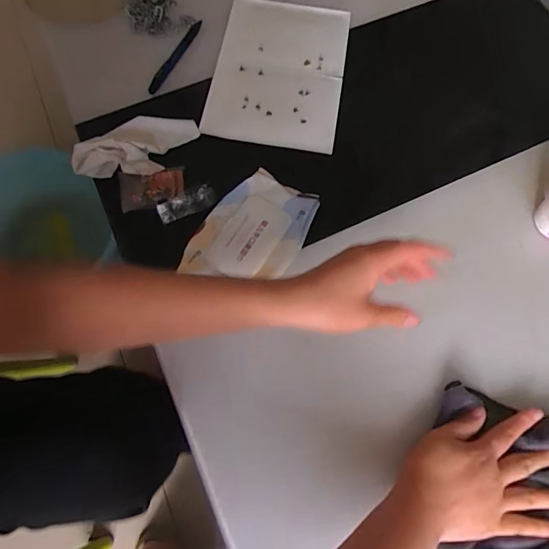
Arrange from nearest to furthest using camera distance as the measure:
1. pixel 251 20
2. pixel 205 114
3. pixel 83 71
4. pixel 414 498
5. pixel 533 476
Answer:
pixel 414 498
pixel 533 476
pixel 205 114
pixel 251 20
pixel 83 71

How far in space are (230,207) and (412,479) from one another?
12.69 inches

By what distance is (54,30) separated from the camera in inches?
24.21

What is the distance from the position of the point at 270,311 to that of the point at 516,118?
44.0cm

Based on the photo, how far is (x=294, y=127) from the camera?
0.513 metres

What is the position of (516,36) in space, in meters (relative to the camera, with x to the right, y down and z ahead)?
(0.331, -0.326, 0.540)

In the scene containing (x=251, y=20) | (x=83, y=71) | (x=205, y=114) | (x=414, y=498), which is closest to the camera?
(x=414, y=498)

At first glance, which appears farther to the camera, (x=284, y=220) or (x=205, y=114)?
(x=205, y=114)

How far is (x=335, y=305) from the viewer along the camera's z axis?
1.004ft

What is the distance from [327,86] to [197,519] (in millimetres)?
765

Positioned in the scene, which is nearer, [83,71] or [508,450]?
[508,450]

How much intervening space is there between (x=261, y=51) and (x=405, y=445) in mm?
522

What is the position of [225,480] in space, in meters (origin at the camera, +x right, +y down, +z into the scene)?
(-0.048, 0.200, 0.398)

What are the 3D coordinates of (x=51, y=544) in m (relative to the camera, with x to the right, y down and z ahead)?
(-0.379, 0.457, 0.697)

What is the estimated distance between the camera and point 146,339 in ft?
1.082

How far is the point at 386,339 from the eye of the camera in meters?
0.413

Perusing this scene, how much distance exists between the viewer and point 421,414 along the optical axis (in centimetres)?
39.6

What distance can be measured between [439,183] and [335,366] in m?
0.260

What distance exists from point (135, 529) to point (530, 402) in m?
0.726

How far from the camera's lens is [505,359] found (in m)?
0.425

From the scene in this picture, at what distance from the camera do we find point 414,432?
1.279ft

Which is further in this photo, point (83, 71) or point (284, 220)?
point (83, 71)

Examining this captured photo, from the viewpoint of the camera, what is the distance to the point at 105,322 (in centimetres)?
30.9
